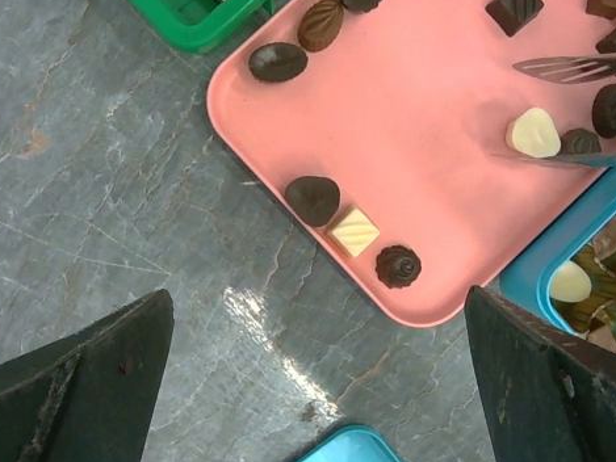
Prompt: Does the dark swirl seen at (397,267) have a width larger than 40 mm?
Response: No

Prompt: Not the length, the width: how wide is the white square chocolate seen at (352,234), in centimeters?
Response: Maybe 2.4 cm.

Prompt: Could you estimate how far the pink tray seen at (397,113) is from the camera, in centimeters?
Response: The camera is 34.2 cm from the pink tray seen at (397,113).

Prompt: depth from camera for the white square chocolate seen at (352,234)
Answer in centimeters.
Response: 32.6 cm from the camera.

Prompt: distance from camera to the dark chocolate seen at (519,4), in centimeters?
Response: Roughly 33.2 cm from the viewpoint.

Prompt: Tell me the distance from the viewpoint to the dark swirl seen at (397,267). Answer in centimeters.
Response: Roughly 32.9 cm.

